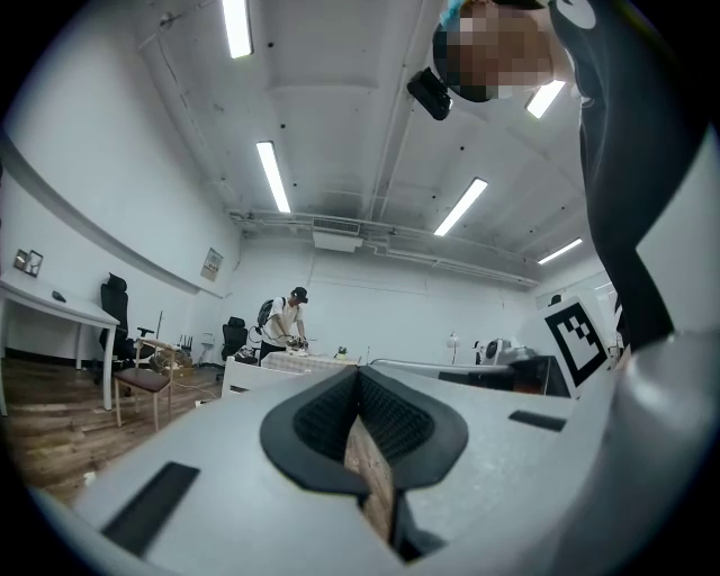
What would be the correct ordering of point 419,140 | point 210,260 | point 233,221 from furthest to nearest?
point 233,221 > point 210,260 > point 419,140

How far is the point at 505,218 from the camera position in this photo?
2.891 m

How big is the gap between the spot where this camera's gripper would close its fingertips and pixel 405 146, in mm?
2845

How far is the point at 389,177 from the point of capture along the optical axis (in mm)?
2412

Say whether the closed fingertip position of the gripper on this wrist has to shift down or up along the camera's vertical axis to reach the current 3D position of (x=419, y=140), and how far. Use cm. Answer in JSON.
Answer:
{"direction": "up", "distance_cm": 207.4}

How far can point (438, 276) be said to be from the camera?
3753 millimetres

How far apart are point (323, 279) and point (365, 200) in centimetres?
172.9

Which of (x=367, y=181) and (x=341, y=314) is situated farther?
(x=341, y=314)

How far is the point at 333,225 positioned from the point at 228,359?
269.6cm

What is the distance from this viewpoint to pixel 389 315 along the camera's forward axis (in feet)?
11.032

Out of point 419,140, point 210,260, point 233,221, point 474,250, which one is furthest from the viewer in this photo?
point 474,250

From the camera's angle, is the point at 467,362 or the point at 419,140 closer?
the point at 419,140

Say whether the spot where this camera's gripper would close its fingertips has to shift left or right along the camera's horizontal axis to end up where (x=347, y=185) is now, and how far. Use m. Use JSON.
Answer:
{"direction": "left", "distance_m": 0.195}

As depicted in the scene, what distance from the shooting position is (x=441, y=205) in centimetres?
294.1

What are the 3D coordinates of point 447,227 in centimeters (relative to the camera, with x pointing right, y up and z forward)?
(141.1, 91.4, 243.5)

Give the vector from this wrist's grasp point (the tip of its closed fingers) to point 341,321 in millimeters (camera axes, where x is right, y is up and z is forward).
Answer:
(-334, -646, 3120)

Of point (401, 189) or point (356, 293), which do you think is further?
point (356, 293)

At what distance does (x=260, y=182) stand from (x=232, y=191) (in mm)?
503

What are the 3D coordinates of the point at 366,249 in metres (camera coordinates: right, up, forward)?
(0.178, 0.813, 3.749)

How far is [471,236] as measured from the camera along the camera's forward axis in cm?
372.6

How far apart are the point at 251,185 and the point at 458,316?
4.970m

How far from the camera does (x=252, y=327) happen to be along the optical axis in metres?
2.957

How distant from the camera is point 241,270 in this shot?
325.6 cm

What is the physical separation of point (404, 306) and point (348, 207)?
90.57 inches

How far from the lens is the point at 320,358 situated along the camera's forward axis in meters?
1.904

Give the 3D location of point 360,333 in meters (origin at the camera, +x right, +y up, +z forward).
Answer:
(0.044, -0.936, 3.198)

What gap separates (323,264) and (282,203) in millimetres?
1549
